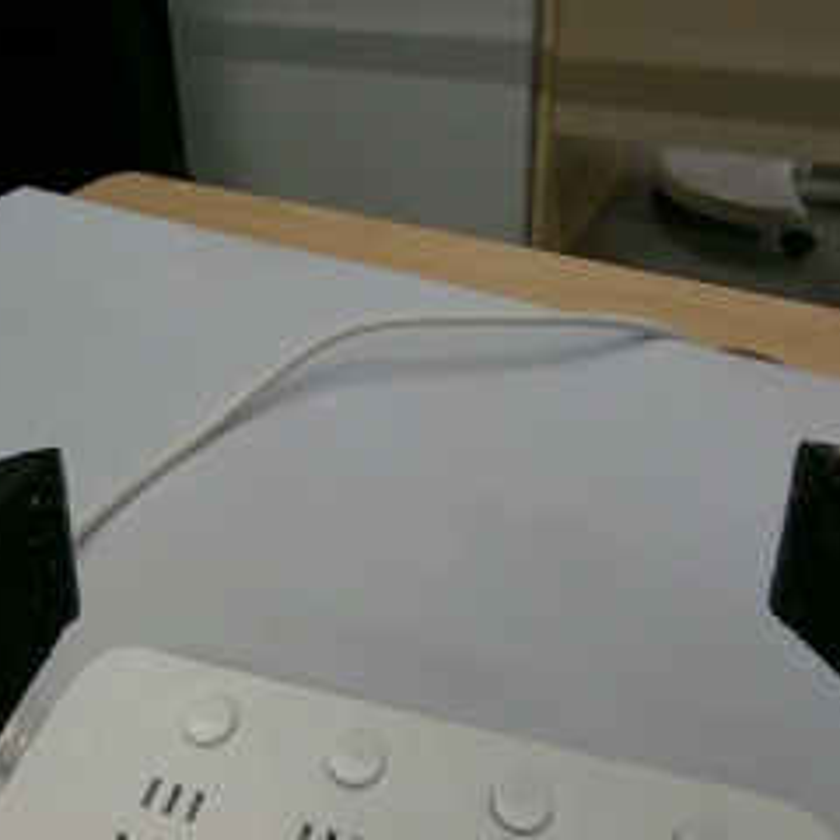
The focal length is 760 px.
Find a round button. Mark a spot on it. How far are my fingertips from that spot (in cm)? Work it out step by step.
Where the fingertips would meet: pixel (409, 464), depth ≈ 11.2 cm
Round button: pixel (523, 803), depth ≈ 18.2 cm
Ahead = object depth − fingertip depth = 18.2 − 11.2 = 7.0 cm
Right of the fingertips ≈ 3.3 cm
Down from the fingertips ≈ 8.6 cm
Distance = √(ahead² + right² + down²) = √(7.0² + 3.3² + 8.6²) = 11.6 cm
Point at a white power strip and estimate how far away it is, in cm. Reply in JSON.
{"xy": [187, 747], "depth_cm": 20.1}
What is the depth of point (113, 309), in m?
0.451
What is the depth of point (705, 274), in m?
1.564
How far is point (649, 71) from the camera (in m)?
1.285
